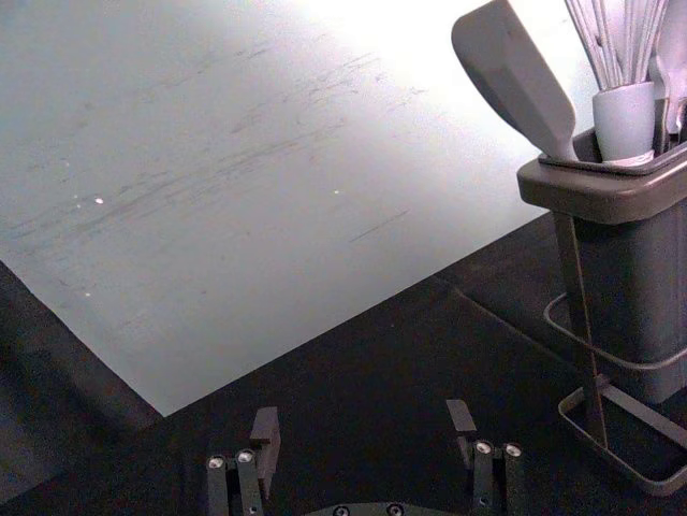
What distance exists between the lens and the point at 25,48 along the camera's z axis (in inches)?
20.22

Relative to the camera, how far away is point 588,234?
17.5cm

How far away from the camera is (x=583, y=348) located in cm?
21.7

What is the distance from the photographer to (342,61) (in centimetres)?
64.1

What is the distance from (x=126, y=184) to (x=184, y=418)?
0.359m

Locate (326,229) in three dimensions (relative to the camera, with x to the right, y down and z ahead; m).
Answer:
(-0.031, -0.037, 0.713)

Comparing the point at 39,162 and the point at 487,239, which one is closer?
the point at 39,162

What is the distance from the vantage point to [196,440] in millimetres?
357

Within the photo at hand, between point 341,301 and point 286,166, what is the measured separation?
0.859ft

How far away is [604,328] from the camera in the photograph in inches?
7.73

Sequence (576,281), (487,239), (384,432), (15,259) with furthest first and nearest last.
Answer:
(487,239) > (15,259) > (384,432) > (576,281)

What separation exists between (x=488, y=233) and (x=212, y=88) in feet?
1.843

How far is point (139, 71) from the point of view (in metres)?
0.558

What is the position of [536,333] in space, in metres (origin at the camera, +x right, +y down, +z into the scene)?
(0.148, 0.064, 0.327)

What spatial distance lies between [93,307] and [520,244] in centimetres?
59.7

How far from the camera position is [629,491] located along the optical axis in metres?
0.217

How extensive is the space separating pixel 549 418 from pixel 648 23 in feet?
0.724

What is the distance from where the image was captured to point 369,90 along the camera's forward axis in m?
0.667

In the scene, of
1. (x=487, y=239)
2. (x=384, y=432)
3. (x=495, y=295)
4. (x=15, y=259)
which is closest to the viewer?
(x=384, y=432)

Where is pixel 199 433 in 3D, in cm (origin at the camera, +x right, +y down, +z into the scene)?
(-12.7, 15.8, 36.4)

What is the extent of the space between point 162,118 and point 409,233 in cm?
44.1

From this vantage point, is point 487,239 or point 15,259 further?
point 487,239

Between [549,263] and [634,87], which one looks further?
[549,263]
